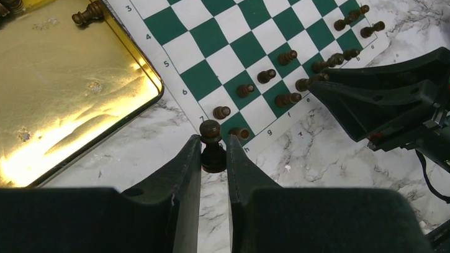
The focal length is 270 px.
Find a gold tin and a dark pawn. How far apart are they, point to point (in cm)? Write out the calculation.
Gold tin: pixel (61, 80), depth: about 26.5 cm
Dark pawn: pixel (286, 57), depth: about 34.0 cm
Difference in the image plane: about 24.2 cm
Depth difference = 34.0 - 26.5 = 7.5 cm
Total distance = sqrt(difference in the image plane^2 + depth difference^2) = sqrt(24.2^2 + 7.5^2) = 25.3 cm
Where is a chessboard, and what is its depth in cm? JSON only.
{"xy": [218, 12], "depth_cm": 33.0}
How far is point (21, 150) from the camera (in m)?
0.25
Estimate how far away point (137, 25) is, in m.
0.30
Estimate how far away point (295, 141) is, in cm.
34.7
